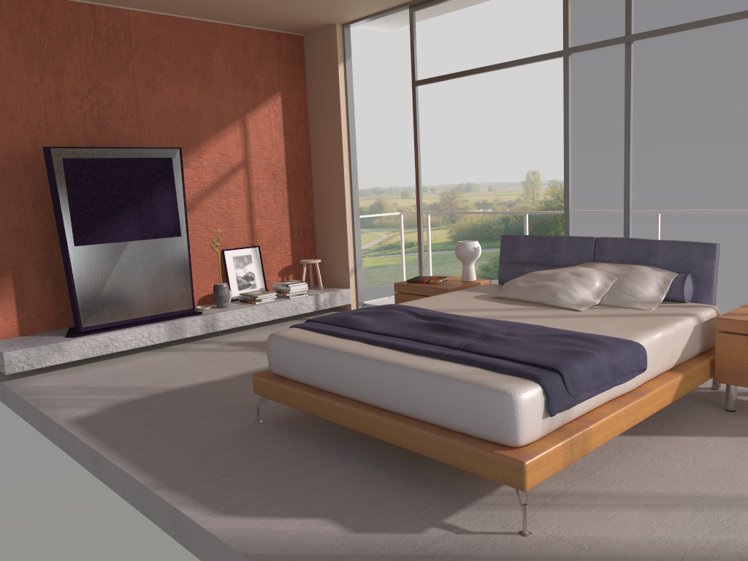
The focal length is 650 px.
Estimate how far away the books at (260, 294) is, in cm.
680.3
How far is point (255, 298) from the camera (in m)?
6.79
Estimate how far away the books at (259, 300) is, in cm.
681.5
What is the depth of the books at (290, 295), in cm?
706.2
